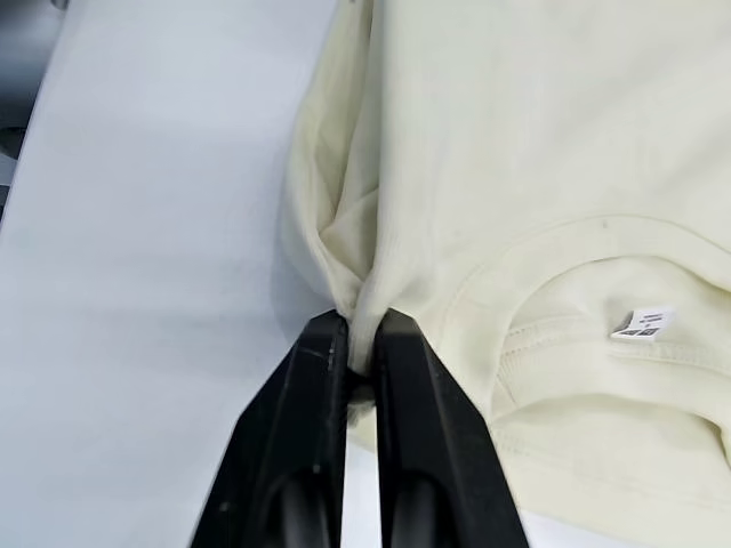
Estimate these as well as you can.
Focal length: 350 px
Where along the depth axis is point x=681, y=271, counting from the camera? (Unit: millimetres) ~142 mm
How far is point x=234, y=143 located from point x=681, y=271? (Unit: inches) ~7.2 in
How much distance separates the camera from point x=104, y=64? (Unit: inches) ~4.8 in
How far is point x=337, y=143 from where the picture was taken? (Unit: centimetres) ~11.4 cm
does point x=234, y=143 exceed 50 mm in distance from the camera yes
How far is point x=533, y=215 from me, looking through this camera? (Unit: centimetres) ~12.6 cm
